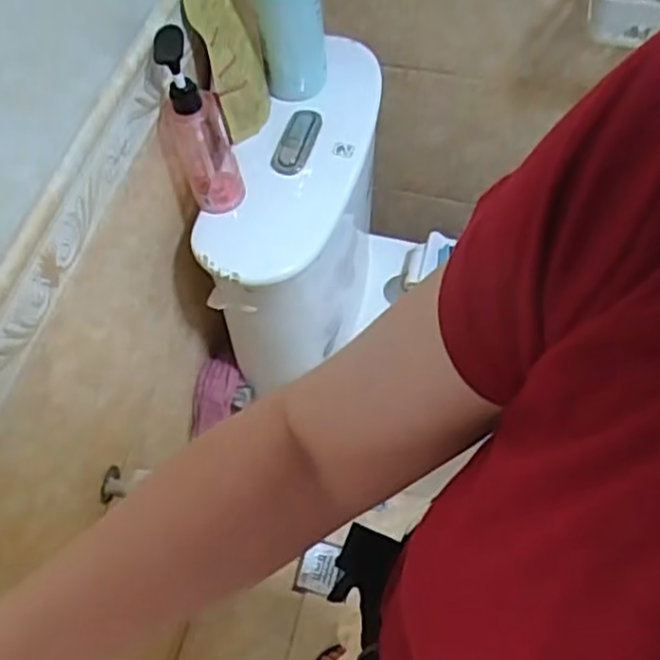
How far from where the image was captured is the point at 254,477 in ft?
1.109

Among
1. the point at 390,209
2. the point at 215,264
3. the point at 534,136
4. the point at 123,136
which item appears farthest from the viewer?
the point at 390,209

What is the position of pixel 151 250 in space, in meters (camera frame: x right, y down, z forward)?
(-0.206, -0.092, 0.829)

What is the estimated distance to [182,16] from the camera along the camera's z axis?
0.721 metres

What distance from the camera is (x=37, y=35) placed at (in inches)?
20.69

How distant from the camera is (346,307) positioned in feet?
3.975

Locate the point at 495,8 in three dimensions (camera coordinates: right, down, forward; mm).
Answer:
(252, -488, 1120)

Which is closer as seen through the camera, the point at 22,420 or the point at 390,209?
the point at 22,420

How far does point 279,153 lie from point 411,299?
60.1 centimetres

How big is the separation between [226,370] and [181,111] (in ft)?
1.491

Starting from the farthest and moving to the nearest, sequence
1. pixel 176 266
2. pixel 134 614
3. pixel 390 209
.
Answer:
pixel 390 209
pixel 176 266
pixel 134 614

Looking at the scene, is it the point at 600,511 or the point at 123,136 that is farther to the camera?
the point at 123,136

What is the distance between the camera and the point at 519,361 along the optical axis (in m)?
0.251

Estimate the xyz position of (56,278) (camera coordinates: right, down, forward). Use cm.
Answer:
(-23.6, -4.4, 61.5)

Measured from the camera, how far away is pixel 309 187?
0.884m

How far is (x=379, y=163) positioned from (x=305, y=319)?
470 millimetres

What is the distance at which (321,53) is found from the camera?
36.11 inches

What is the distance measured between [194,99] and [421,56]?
60.7cm

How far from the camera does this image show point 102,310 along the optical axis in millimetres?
729

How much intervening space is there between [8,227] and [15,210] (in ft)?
0.048

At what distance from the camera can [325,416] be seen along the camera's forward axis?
349mm

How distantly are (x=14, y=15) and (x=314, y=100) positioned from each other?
1.603 ft

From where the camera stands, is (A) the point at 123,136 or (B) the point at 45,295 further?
(A) the point at 123,136
